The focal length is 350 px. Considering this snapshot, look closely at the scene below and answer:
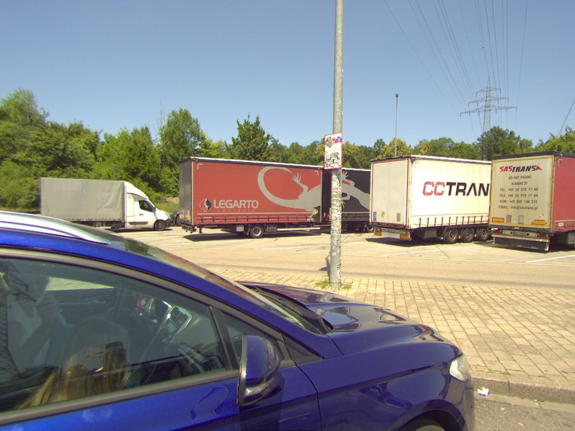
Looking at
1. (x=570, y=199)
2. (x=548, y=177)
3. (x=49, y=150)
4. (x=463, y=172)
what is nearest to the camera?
(x=548, y=177)

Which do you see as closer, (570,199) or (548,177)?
(548,177)

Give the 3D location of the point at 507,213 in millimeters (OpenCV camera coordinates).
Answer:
(9699, -72, 15542)

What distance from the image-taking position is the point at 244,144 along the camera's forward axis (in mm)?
43433

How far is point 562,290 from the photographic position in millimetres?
6291

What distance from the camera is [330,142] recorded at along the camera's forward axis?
21.4ft

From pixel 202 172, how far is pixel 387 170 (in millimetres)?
8979

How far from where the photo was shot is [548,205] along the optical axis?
14.1 meters

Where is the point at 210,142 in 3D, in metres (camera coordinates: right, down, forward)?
(-9.31, -8.57, 43.10)

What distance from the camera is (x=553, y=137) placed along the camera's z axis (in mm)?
38149

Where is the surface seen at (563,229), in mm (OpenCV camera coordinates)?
(11918, 572, 15207)

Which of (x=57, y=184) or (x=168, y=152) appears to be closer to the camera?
(x=57, y=184)

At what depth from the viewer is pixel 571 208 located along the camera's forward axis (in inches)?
598

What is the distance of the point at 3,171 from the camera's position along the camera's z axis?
3506 cm

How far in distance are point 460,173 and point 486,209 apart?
2.37m

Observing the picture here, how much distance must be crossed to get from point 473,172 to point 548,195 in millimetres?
4303

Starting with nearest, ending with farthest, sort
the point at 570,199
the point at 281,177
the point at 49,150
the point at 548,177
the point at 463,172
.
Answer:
the point at 548,177 → the point at 570,199 → the point at 463,172 → the point at 281,177 → the point at 49,150

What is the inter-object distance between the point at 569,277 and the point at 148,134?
45.9m

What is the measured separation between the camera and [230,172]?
1824cm

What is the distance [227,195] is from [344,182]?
7.74 meters

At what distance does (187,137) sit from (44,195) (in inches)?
866

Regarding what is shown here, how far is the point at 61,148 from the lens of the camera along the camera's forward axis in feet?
121

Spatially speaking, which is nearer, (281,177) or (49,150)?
(281,177)
